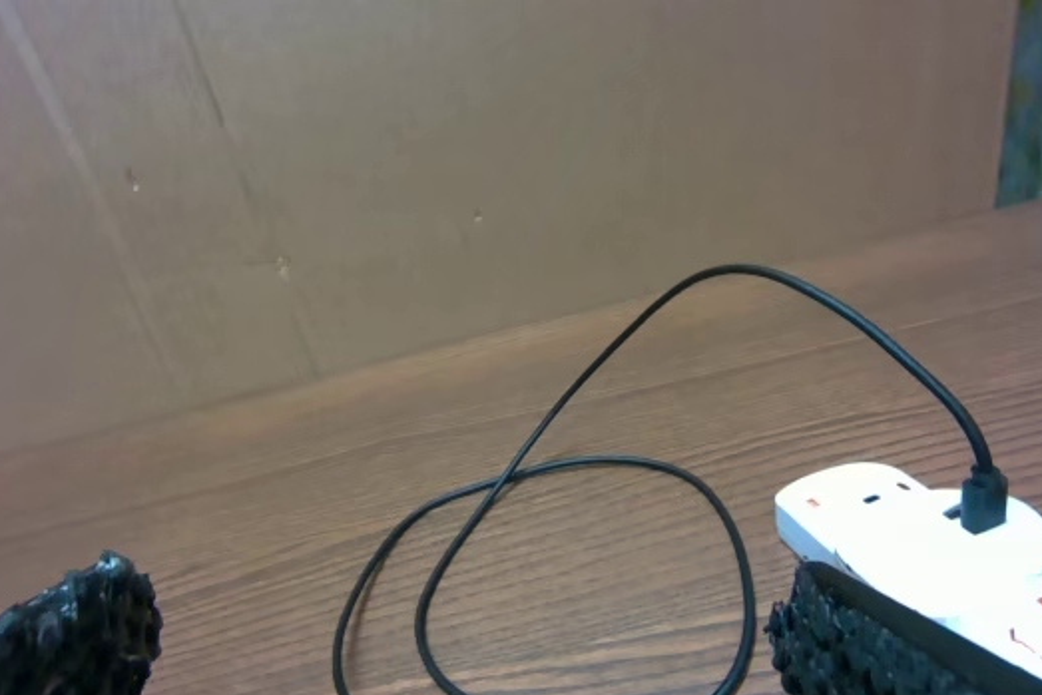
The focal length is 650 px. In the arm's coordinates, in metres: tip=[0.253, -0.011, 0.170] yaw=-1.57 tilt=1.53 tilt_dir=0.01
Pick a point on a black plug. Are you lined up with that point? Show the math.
Black plug: pixel (985, 490)
Going straight down, the gripper lands: below the picture
Offset right in the picture ≈ 0.155 m
Offset up in the picture ≈ 0.111 m
Picture right, in the arm's axes = (cos(yaw), sin(yaw)) = (cos(-1.57), sin(-1.57)) = (0.001, -1.000)
Picture up, in the arm's axes = (-sin(yaw), cos(yaw)) = (1.000, 0.001)
Move = offset right * picture right + offset up * picture up = 0.155 * (0.001, -1.000) + 0.111 * (1.000, 0.001) = (0.111, -0.155) m
New position = tip + move = (0.253, -0.011) + (0.111, -0.155) = (0.364, -0.166) m
Distance to move = sqrt(0.111^2 + (-0.155)^2) = 0.191 m
Lined up (within 0.02 m)? 0.191 >= 0.02, so no
